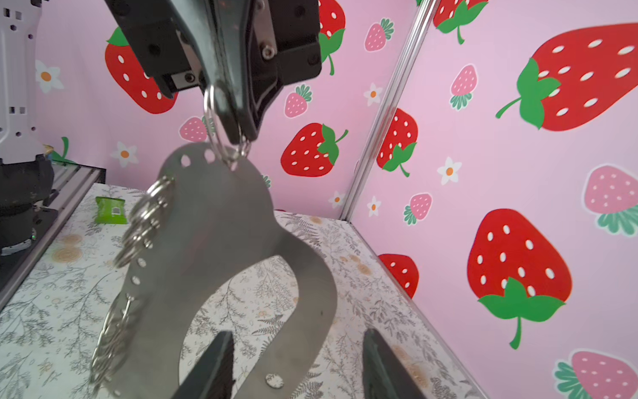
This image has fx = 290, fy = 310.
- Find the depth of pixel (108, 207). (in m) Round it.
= 0.56
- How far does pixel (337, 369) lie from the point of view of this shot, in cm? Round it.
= 46
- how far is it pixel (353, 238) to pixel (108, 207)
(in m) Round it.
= 0.62
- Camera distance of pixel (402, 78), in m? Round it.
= 0.85
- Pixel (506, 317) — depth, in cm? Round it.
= 55
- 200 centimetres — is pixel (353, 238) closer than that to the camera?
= Yes.
